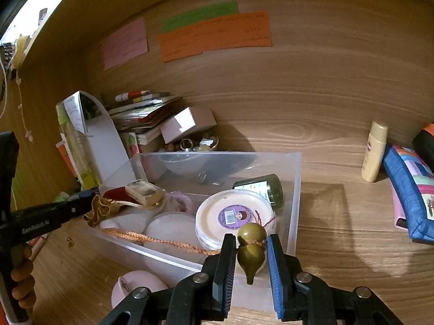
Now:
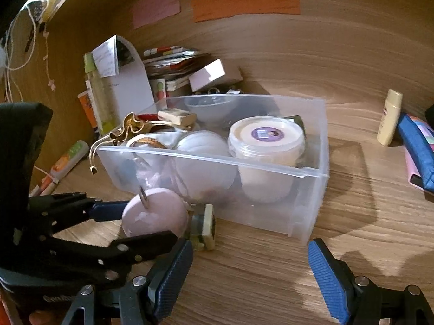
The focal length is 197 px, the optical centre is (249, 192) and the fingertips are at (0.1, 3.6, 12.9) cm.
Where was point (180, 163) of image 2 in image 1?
[149, 260]
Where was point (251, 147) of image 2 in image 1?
[217, 241]
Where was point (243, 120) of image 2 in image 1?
[211, 197]
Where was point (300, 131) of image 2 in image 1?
[270, 207]
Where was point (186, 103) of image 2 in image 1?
[159, 158]
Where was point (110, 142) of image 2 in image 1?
[85, 222]
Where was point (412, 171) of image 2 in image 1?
[398, 214]
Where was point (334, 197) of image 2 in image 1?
[313, 262]
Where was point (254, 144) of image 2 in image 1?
[220, 235]
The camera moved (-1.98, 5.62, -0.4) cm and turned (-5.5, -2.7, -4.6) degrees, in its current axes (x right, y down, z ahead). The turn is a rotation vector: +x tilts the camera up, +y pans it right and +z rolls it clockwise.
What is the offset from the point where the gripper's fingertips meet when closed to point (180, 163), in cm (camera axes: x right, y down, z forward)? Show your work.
Same point in image 1: (149, 260)
Lens distortion: too large to triangulate
Depth by eye ≈ 14.6 cm
Right of the camera ≈ -5.3 cm
Down from the camera ≈ -2.3 cm
From the fingertips = (right, down, depth) - fingertips = (-5.3, -2.3, 14.6) - (0.1, 3.6, 12.9) = (-5.4, -5.9, 1.7) cm
Between the fingers? no
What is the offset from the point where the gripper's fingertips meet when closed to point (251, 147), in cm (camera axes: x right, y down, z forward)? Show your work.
Same point in image 1: (217, 241)
Lens distortion: small
Without the rotation = (217, 241) rotated by (5.5, 2.7, 4.6) degrees = (224, 219)
Parallax in y = 219 - 147 = 72 px
Pixels from centre = 219 - 192 = 27 px
Depth = (focal length × move down - pixels from centre × move ahead) / parallax = (197 × 5.62 - 27 × (-0.4)) / 72 = (1107.14 - (-10.8)) / 72 = 1117.94 / 72 = 15.5 cm
Right of the camera = (x - centre x) × depth / focal length = (251 - 249) × 15.5 / 197 = 0.2 cm
Down from the camera = (y - centre y) × depth / focal length = (147 - 192) × 15.5 / 197 = -3.5 cm
From the fingertips = (right, down, depth) - fingertips = (0.2, -3.5, 15.5) - (0.1, 3.6, 12.9) = (0.1, -7.1, 2.6) cm
Between the fingers? no
